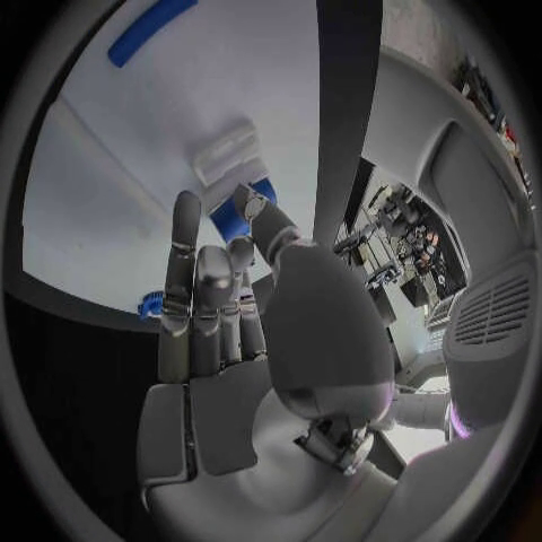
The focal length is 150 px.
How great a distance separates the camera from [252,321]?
12.3 centimetres

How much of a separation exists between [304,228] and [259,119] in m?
0.180

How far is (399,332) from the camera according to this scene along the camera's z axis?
100.86 inches

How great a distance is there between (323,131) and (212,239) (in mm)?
164

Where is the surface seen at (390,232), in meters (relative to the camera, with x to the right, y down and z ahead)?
(1.921, -0.481, 1.880)

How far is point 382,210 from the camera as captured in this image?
1939 millimetres

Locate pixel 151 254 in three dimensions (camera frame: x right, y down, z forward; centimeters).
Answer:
(-14.3, -1.6, 15.7)

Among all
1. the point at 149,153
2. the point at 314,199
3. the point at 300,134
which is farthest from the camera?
the point at 314,199

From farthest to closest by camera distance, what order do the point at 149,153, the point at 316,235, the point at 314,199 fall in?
the point at 316,235, the point at 314,199, the point at 149,153

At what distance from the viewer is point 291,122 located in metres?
0.110

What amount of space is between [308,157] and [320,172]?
3.5cm

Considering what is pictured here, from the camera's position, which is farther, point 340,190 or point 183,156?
point 340,190

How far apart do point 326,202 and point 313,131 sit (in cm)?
12.1

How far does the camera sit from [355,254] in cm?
128.3

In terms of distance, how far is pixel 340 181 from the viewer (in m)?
0.200

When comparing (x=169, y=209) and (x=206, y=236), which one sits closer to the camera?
(x=169, y=209)

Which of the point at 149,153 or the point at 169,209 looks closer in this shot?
the point at 149,153

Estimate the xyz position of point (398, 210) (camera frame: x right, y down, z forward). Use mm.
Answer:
(2062, -755, 1789)

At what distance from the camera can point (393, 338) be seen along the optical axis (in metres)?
2.576

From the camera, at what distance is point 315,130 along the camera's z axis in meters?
0.122

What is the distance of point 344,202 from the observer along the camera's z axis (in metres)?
0.250

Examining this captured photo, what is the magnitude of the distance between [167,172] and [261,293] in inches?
15.44

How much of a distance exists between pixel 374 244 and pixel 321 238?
3.139 m
